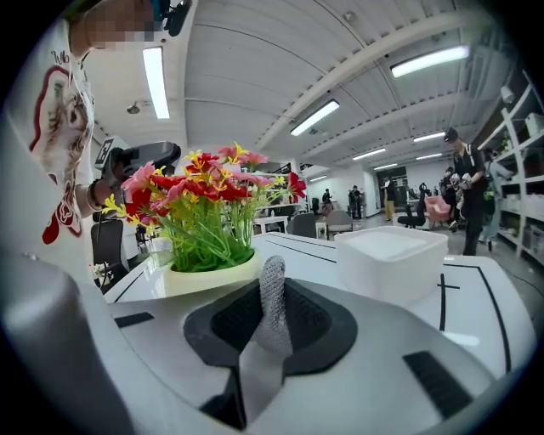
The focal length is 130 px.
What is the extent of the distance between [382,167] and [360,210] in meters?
2.130

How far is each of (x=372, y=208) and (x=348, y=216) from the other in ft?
13.165

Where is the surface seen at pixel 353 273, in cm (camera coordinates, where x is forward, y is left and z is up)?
(14.9, -10.6, -7.8)

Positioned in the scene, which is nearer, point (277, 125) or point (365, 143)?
point (277, 125)

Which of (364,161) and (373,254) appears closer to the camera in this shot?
(373,254)

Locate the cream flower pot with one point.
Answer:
(213, 276)

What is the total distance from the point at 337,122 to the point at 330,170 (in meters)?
2.257

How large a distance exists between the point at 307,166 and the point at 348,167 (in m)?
1.758

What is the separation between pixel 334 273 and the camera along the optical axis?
0.682 ft

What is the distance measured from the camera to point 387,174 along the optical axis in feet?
14.235

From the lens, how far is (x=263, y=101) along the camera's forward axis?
1929 mm

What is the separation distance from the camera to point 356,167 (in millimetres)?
4470

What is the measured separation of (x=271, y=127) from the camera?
2806mm

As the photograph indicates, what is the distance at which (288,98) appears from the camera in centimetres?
187.9

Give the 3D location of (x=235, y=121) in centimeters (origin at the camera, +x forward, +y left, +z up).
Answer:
(242.0, 86.2, 209.0)

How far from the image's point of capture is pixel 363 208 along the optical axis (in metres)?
4.732

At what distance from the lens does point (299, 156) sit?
14.526 ft

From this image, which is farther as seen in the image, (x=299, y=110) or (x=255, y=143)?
(x=255, y=143)

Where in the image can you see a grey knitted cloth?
[270, 310]
